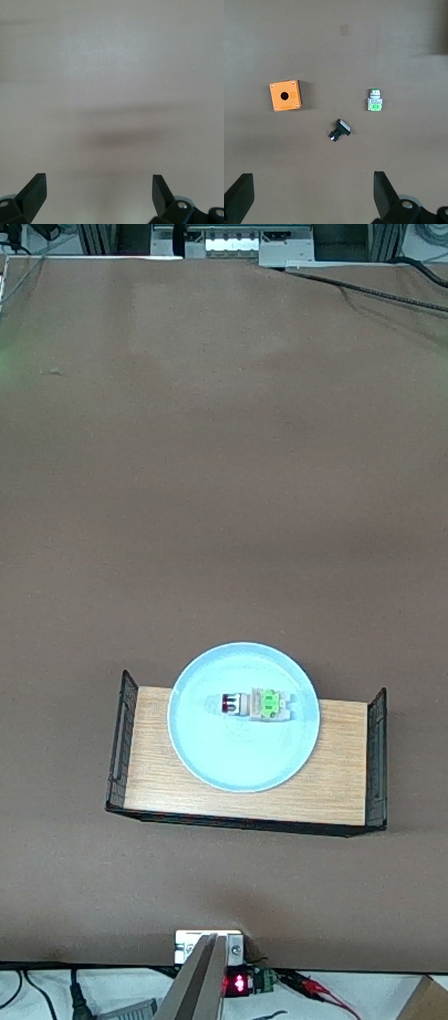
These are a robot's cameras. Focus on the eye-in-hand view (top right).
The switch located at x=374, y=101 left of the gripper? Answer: no
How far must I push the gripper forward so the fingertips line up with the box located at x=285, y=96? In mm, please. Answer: approx. 398 millimeters
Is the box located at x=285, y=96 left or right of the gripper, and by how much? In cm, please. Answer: left by 10.6 centimeters
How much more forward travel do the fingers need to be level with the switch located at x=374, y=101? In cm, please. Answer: approx. 42.3 centimeters
